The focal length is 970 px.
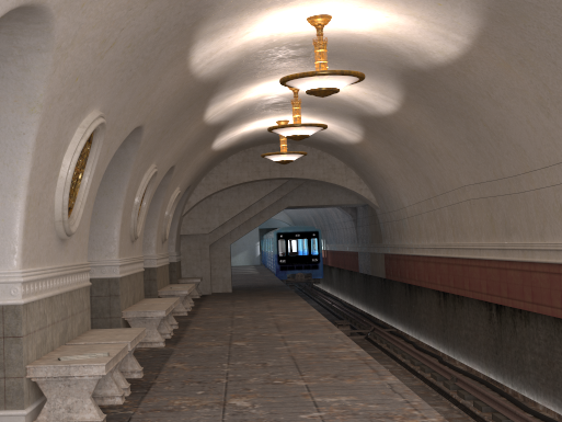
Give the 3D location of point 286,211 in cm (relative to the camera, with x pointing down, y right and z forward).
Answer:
(-1, 31, 5950)

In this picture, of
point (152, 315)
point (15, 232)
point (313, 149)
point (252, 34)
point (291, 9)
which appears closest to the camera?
point (15, 232)

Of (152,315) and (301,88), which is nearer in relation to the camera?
(301,88)

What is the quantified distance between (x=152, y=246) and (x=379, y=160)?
5702 mm

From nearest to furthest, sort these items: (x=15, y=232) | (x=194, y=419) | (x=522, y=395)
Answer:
(x=15, y=232)
(x=194, y=419)
(x=522, y=395)

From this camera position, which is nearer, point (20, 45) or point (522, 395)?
point (20, 45)

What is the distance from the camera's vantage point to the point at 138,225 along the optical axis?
596 inches

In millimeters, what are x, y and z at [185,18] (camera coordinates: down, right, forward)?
(-1844, -910, 9195)

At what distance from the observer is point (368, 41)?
41.8ft

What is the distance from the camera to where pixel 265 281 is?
35592mm

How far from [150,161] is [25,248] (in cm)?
705

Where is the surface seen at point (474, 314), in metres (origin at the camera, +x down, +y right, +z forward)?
(1.78, 3.34, 17.29)

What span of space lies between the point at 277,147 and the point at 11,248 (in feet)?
62.1

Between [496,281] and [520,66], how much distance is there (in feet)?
17.5

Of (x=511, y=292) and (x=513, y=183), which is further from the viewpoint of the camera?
(x=511, y=292)

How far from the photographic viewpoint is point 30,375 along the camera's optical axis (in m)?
7.23

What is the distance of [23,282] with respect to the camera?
721 cm

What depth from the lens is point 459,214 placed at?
56.8ft

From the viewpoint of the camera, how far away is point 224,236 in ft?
92.6

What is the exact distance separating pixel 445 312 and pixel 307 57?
765 centimetres

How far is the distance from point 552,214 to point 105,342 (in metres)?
6.18

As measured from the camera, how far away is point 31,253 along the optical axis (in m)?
7.55

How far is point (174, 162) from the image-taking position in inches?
691
